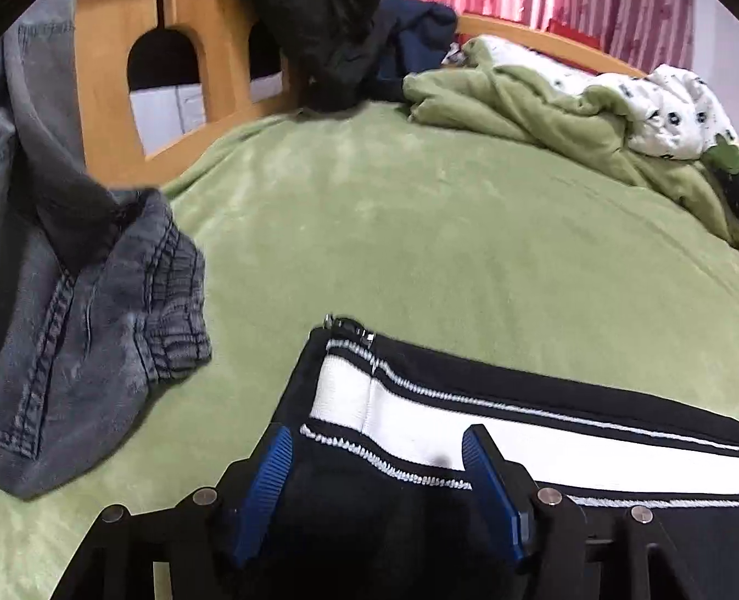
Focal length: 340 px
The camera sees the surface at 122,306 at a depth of 17.3 cm.
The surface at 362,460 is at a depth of 11.7 cm.
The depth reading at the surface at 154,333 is 15.9 cm.
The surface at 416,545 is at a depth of 9.7 cm.
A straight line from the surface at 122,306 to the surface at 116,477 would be 10.7 cm long.
